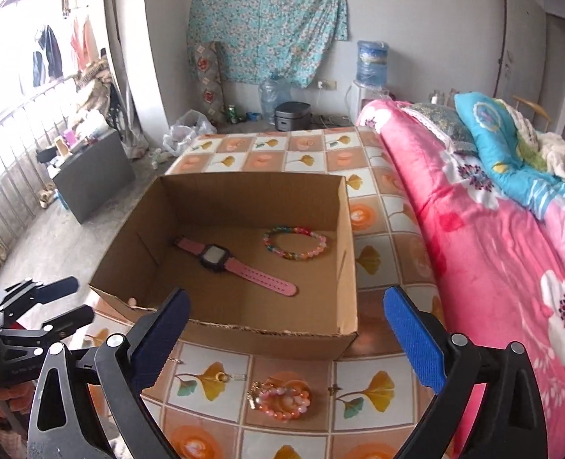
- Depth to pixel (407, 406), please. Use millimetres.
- roughly 191 millimetres
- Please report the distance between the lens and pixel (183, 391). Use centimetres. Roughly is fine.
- roughly 23 centimetres
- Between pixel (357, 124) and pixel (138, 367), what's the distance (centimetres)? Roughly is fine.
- roughly 96 centimetres
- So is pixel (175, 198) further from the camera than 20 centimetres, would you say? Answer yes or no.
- yes
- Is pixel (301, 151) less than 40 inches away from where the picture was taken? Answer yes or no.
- yes
